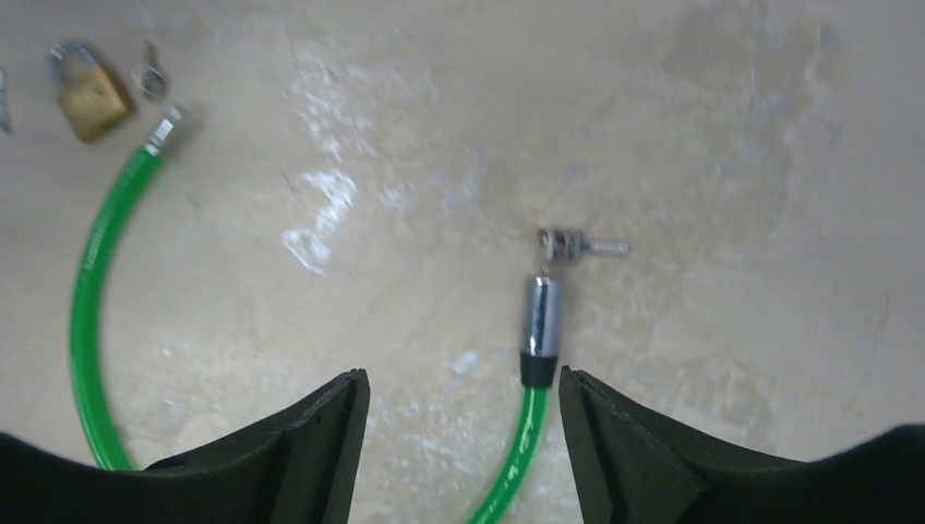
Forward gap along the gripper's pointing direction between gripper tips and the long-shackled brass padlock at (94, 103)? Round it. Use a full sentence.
The along-axis distance from the fingertips to the long-shackled brass padlock at (94, 103) works out to 0.19 metres.
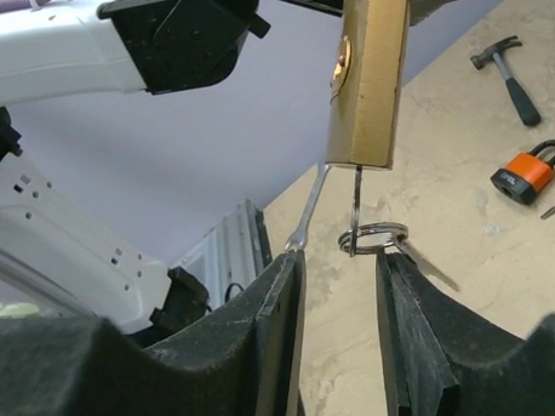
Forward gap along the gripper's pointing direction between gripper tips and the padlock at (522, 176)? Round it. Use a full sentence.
The along-axis distance from the fingertips to the padlock at (522, 176) works out to 0.25 metres.
